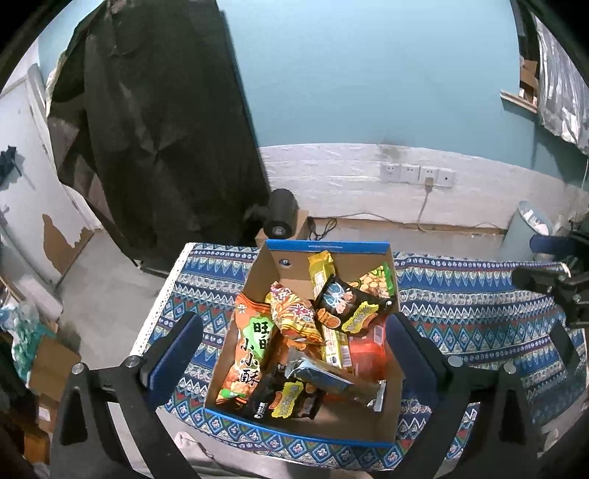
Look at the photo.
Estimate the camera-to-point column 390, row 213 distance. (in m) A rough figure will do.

About 0.99 m

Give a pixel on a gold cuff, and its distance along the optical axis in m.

This image doesn't seem to have a gold cuff in it.

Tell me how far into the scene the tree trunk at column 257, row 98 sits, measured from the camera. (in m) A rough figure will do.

I'd need a view that shows the tree trunk, and this one doesn't.

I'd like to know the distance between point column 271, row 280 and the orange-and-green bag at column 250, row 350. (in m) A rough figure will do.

About 0.19 m

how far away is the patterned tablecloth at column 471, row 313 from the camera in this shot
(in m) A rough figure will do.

About 0.34 m

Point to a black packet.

column 346, row 304

